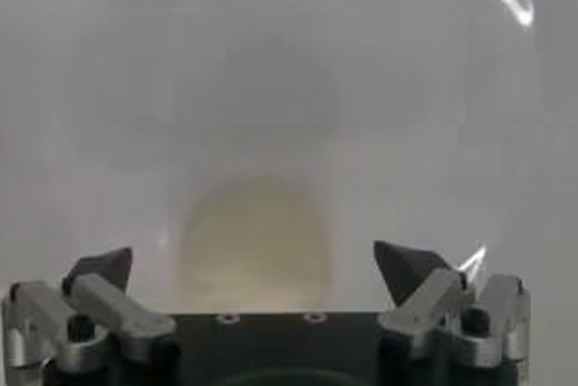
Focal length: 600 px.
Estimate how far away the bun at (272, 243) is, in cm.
33.9
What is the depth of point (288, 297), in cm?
33.0
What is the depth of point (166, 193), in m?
0.30
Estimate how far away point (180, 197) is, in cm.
30.4
